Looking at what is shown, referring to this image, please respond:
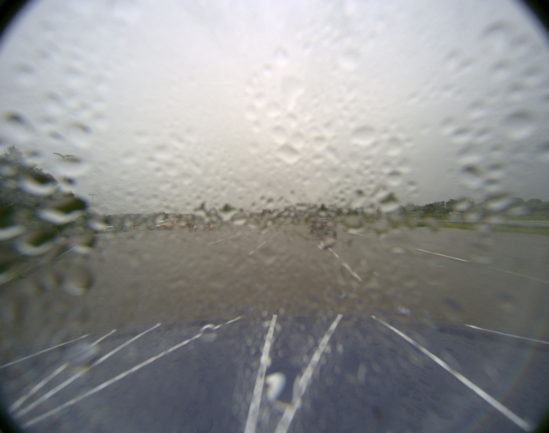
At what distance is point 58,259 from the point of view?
30.4 feet

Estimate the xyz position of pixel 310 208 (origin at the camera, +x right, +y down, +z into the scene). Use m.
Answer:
(12.58, -3.61, 68.91)

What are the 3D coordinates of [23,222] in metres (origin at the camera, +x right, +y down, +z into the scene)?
(-14.88, 0.25, 11.40)

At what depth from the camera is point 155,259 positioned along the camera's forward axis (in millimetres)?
8316

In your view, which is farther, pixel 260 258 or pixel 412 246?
pixel 412 246

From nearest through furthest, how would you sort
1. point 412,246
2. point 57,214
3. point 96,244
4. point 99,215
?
1. point 412,246
2. point 96,244
3. point 57,214
4. point 99,215

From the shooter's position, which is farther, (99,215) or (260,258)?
(99,215)

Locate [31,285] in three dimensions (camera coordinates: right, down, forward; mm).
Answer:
(-6688, 1846, 5286)

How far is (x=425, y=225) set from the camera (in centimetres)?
2045

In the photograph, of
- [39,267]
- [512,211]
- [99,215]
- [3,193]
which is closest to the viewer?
[39,267]

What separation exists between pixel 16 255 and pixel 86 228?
36.5 m

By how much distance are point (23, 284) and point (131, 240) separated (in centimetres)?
1268

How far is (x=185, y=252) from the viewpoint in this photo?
10060 mm

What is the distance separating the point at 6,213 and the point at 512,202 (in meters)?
116

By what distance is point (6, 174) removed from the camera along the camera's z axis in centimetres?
1170

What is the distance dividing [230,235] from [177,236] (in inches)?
210

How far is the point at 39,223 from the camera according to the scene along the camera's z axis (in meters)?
13.9

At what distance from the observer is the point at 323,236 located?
16048 millimetres

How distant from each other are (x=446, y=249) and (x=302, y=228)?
19712 mm

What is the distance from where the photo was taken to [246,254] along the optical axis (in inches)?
351

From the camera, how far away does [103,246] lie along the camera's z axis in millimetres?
13135

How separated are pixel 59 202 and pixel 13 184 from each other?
8087 mm

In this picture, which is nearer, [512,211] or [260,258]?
[260,258]
